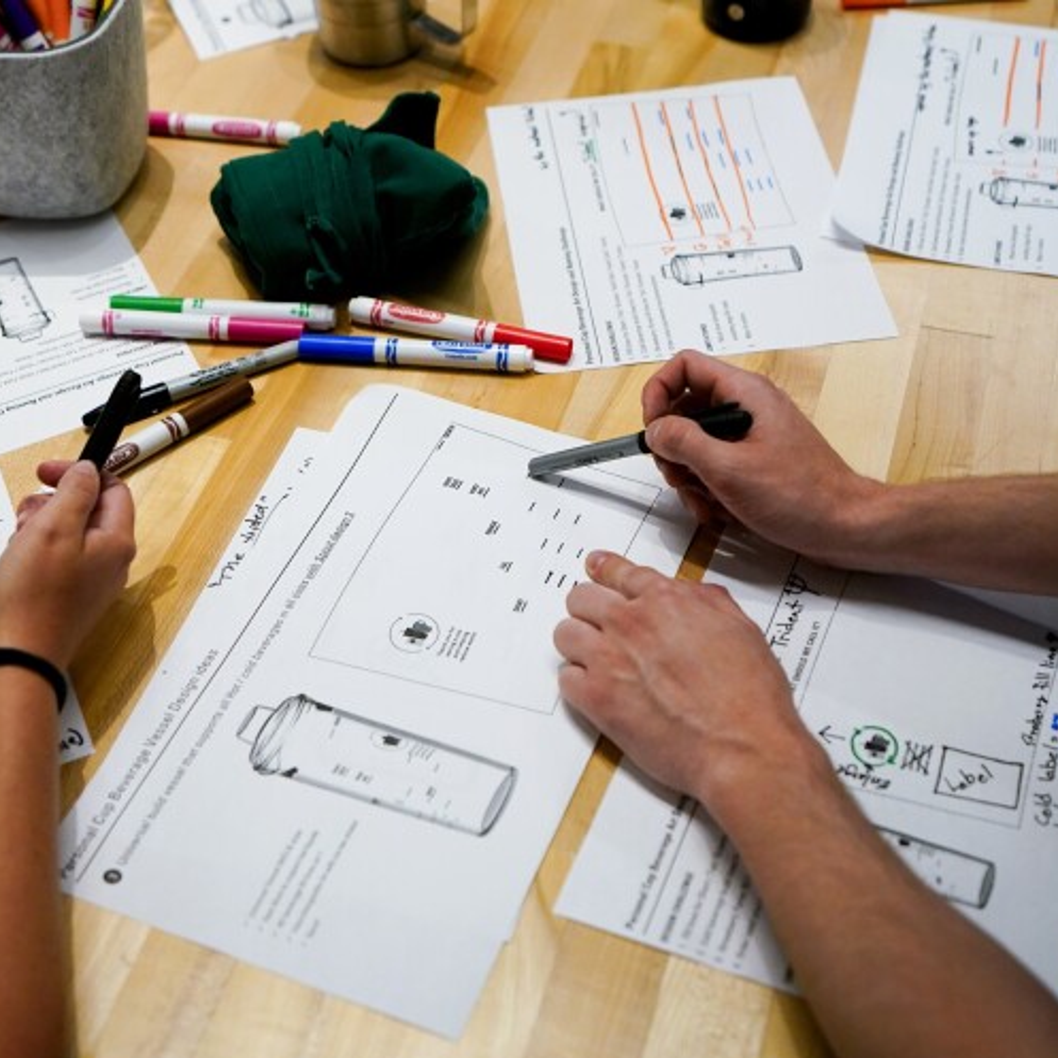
**Question:** The green fabric bundle is it farther from camera than the handwritten note located at (910, 754)? Reply YES or NO.
**Answer:** YES

**Question:** Distance of the marker pen located at (416, 352) from the lens, in centimeters?
**Answer:** 96.0

**Question:** Which is farther out, the surface at (162, 469) or the surface at (639, 9)?
**Answer:** surface at (639, 9)

**Question:** need distance the green fabric bundle located at (350, 207) to the marker pen located at (416, 352)
Report lengths in centimeters.
**Answer:** 9.0

**Question:** Calculate the distance from the printed worksheet located at (369, 712) to the surface at (897, 184). Report lengths in centimeters.
**Answer:** 47.5

